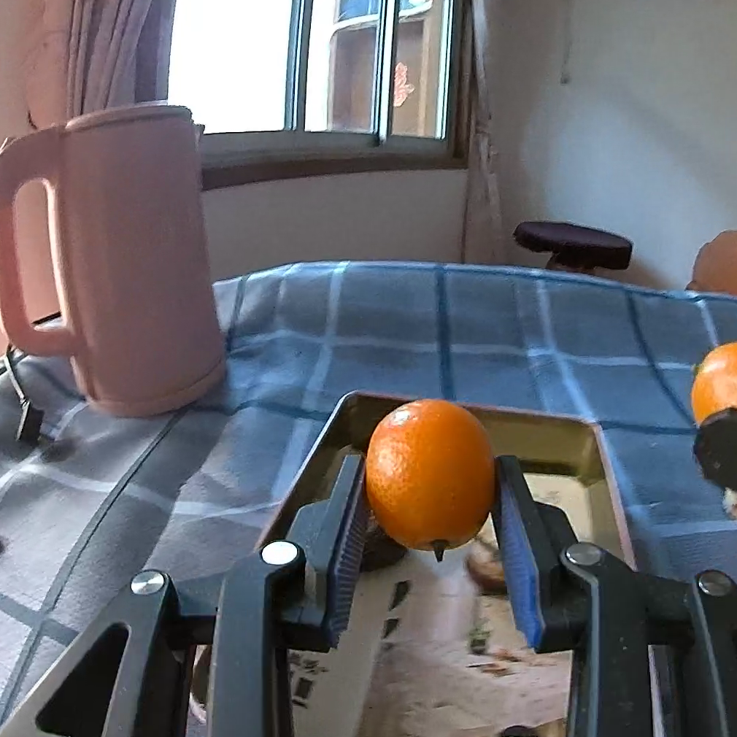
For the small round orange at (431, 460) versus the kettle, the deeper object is the kettle.
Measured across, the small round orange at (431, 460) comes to 3.2 centimeters.
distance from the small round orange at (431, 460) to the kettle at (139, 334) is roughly 27.9 centimeters
